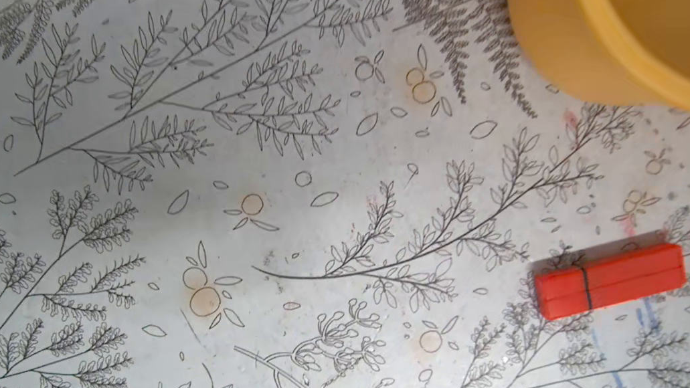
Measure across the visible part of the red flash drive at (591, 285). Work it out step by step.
Real size: about 5.6 cm
Endpoints: (538, 300), (683, 262)
Size in the image = sqrt((683 - 538)^2 + (300 - 262)^2) = 150 px
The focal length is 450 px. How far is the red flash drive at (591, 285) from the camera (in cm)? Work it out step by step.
Distance from the camera = focal length * real size / size in the image = 450 * 5.6 / 150 = 16.8 cm
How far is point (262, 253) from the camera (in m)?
0.18
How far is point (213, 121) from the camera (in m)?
0.18
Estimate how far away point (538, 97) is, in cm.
17.4
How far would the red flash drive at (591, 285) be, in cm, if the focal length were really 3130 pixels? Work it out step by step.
Distance from the camera = focal length * real size / size in the image = 3130 * 5.6 / 150 = 116.9 cm
